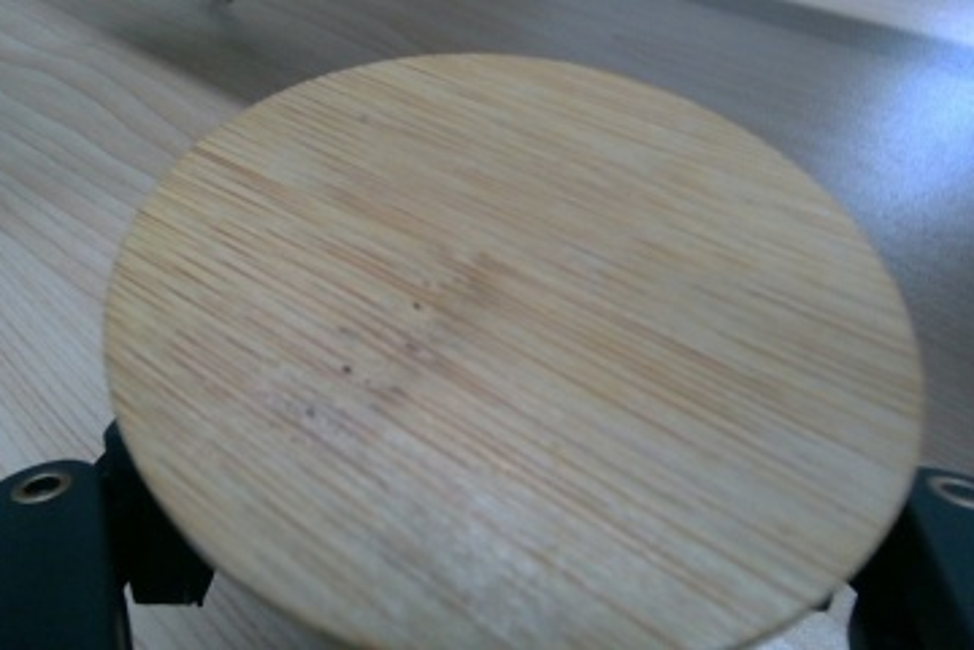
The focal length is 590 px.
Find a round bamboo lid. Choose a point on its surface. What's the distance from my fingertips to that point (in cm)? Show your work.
Where the fingertips would meet: at (448, 360), depth ≈ 11.2 cm
Round bamboo lid: at (512, 356), depth ≈ 6.8 cm
Ahead = object depth - fingertip depth = 6.8 - 11.2 = -4.4 cm
Right of the fingertips ≈ 0.4 cm
Down from the fingertips ≈ -0.3 cm
Total distance = √(ahead² + right² + down²) = √((-4.4)² + 0.4² + (-0.3)²) = 4.4 cm
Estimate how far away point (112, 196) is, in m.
0.213
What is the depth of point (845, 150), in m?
0.224
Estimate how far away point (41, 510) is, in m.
0.069
